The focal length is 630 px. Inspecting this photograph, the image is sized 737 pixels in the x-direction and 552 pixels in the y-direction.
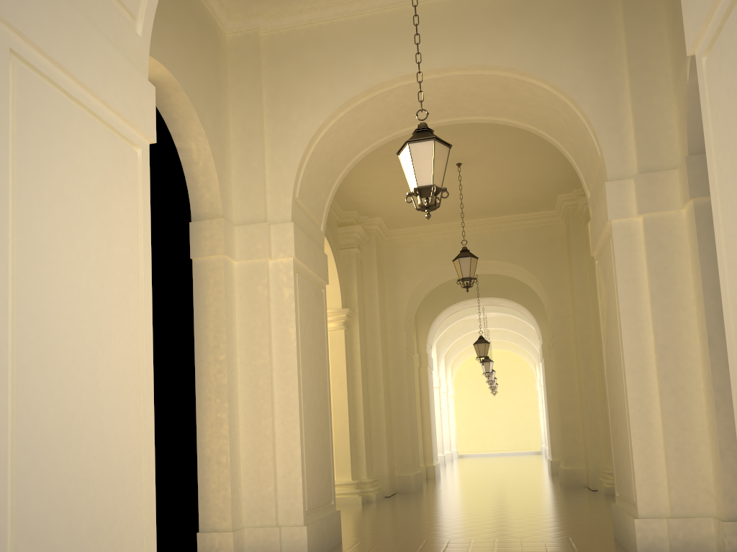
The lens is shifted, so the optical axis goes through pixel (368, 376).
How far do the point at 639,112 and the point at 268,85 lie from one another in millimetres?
4333

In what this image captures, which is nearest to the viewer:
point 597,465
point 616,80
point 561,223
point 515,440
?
point 616,80

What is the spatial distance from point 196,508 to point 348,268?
852cm

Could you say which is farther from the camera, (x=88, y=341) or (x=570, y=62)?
(x=570, y=62)

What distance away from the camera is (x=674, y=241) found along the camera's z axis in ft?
21.4

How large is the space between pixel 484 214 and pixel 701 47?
462 inches

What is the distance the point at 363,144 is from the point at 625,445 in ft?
17.0

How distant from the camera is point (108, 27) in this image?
4100 millimetres

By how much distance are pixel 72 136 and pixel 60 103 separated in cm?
18

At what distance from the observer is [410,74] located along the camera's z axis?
7.42m

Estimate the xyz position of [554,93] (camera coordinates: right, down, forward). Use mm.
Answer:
(2127, -3235, 7206)

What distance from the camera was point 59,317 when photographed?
11.3 feet

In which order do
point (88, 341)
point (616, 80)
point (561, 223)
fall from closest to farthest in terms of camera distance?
1. point (88, 341)
2. point (616, 80)
3. point (561, 223)

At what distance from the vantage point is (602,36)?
274 inches

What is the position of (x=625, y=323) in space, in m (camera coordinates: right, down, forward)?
(2.71, -0.56, 6.65)

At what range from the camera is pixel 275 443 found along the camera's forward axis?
7.35 m

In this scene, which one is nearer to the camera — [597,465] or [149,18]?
[149,18]

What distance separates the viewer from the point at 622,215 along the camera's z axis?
672 centimetres

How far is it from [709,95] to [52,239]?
375 cm

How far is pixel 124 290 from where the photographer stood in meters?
4.08

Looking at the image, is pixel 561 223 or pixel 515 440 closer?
pixel 561 223

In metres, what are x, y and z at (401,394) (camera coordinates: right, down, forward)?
(0.82, 0.44, 15.71)

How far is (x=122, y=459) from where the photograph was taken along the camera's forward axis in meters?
3.93
